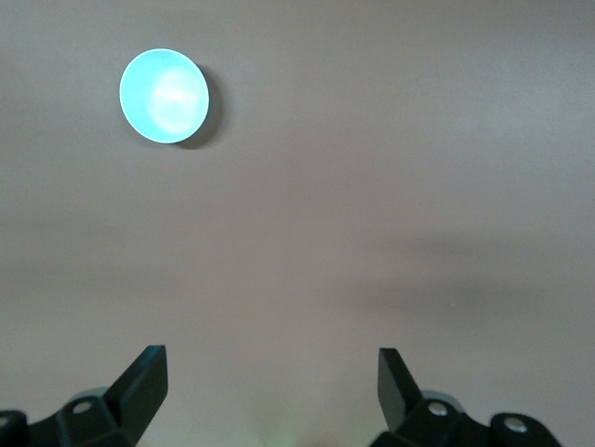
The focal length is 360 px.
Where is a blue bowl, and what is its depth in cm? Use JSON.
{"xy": [164, 92], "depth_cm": 51.2}
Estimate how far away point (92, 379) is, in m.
0.621
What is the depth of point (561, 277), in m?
0.562
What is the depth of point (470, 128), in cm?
51.8
